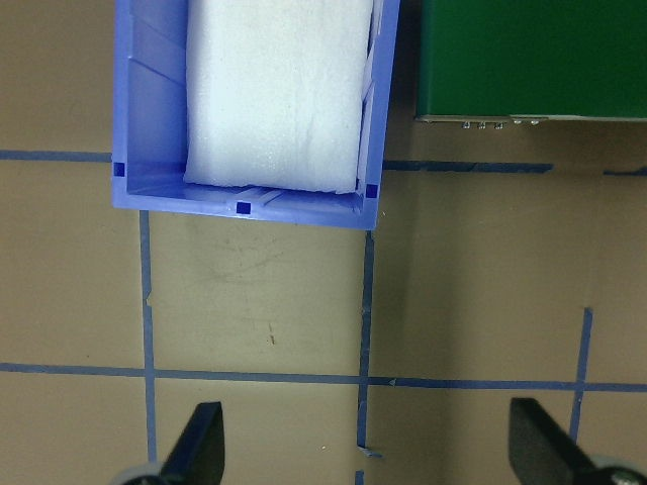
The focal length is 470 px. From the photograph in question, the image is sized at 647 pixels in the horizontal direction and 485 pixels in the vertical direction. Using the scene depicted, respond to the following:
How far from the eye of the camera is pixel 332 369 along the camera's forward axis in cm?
52.3

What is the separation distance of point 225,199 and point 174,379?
0.870 ft

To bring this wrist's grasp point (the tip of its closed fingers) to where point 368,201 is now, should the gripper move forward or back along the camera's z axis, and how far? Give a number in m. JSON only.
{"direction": "forward", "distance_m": 0.190}

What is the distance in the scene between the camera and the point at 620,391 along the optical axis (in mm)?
521

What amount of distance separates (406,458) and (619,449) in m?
0.24

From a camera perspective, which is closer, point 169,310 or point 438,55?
point 438,55

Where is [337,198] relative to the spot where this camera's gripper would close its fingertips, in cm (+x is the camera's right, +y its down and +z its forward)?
(-0.2, -10.1, 28.8)

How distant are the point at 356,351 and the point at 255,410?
135 millimetres

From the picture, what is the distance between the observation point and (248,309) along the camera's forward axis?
20.20 inches

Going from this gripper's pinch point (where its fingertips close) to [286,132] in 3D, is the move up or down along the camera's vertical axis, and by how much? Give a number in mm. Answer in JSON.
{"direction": "up", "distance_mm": 164}

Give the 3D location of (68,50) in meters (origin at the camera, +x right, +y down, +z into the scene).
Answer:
(-0.259, -0.196, 0.469)

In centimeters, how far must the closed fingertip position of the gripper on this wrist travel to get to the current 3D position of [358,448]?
41.8

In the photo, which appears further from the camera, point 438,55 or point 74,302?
point 74,302

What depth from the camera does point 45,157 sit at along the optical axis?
0.49 metres

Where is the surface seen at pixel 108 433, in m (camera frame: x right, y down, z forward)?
(-0.252, 0.220, 0.542)

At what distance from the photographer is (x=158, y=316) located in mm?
516

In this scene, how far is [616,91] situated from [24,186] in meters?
0.58

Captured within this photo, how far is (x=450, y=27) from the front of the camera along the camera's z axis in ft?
1.29

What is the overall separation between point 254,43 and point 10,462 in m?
0.55

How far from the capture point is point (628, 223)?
19.26 inches

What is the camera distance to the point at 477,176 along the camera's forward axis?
483mm

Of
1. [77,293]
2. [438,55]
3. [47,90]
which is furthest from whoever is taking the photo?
[77,293]

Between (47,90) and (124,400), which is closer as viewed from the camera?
(47,90)

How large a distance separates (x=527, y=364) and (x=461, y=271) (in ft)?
0.43

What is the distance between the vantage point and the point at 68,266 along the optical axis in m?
0.51

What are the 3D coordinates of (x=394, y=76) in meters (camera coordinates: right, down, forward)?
(0.068, -0.168, 0.468)

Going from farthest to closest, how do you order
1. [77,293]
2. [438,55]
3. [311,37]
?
[77,293]
[311,37]
[438,55]
